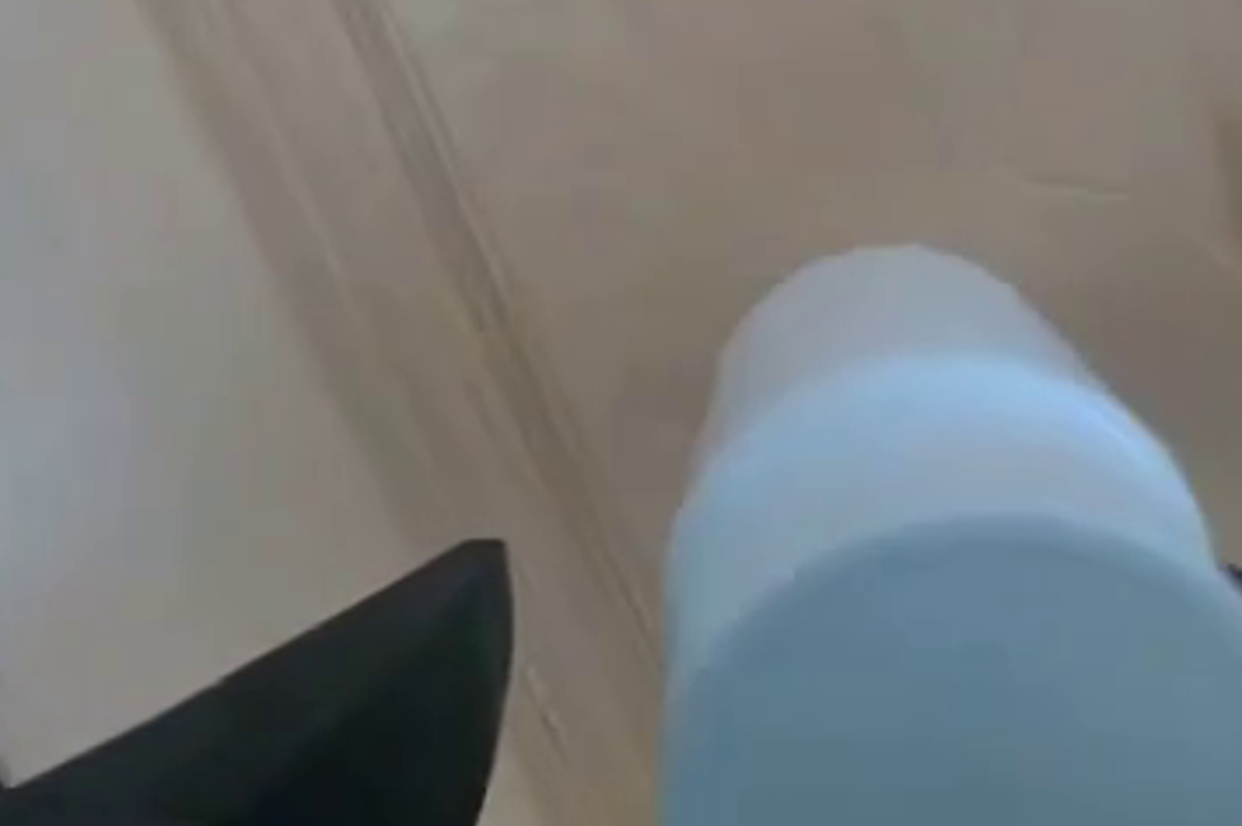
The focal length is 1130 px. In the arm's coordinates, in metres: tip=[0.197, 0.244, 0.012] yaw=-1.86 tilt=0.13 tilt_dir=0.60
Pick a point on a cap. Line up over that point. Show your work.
Cap: pixel (1159, 656)
Where the gripper would land: (845, 468)
Error right in the image ~ 0.018 m
Error up in the image ~ 0.017 m (measured in the arm's xy plane; from this camera angle, the point appears below the landing spot)
Image right, in the arm's axes = (cos(yaw), sin(yaw)) = (cos(-1.86), sin(-1.86)) = (-0.285, -0.958)
Image up, in the arm's axes = (-sin(yaw), cos(yaw)) = (0.958, -0.285)
Move = error right * image right + error up * image up = 0.018 * (-0.285, -0.958) + 0.017 * (0.958, -0.285) = (0.011, -0.022) m
Target = tip + move = (0.197, 0.244) + (0.011, -0.022) = (0.208, 0.222) m
Length of the move = sqrt(0.011**2 + (-0.022)**2) = 0.025 m
Lined up before moving (within 0.02 m)? 0.025 >= 0.02, so no
